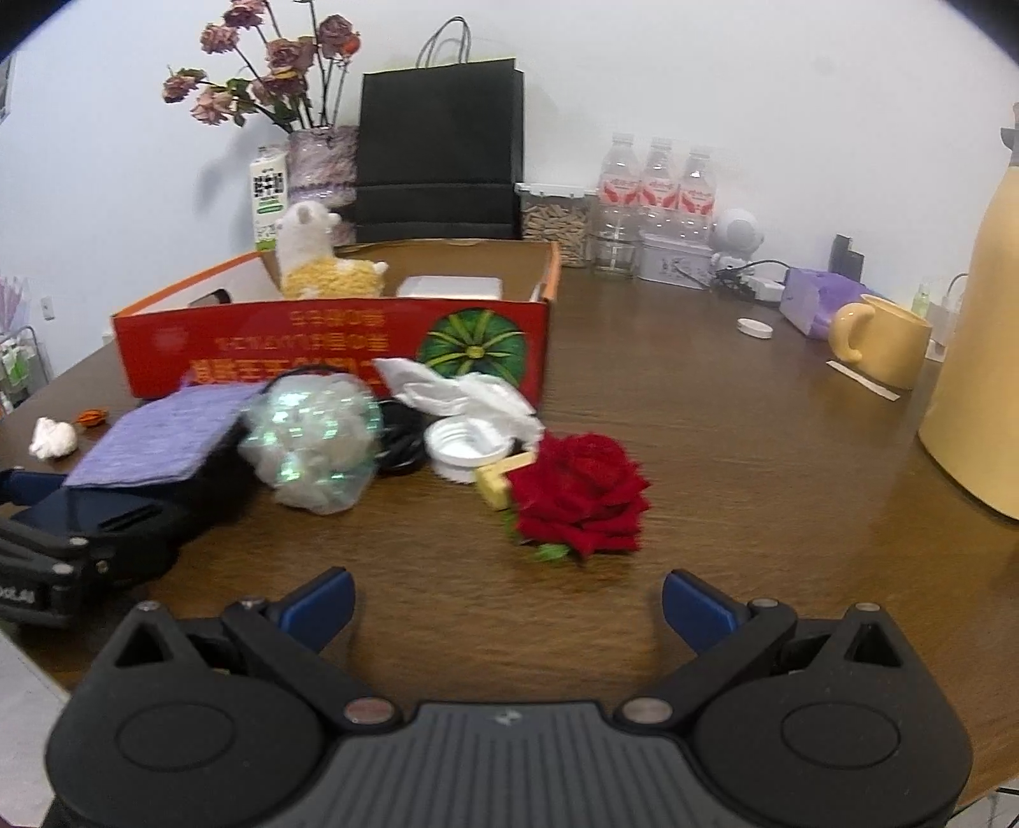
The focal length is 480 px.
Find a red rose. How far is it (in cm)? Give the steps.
Location: (578, 495)
Edge pixels: (576, 550), (579, 435)
Span in pixels = √((579 − 576)² + (550 − 435)²) = 115 px
Actual span ≈ 4.5 cm
Depth = focal length × actual span / span in pixels = 480 × 4.5 / 115 = 18.8 cm
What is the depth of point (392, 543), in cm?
19.1
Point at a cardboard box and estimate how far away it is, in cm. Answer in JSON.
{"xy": [217, 326], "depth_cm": 25.0}
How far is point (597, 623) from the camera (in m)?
0.161
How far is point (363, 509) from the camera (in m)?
0.208
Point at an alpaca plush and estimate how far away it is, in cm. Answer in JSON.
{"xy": [313, 274], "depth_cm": 39.4}
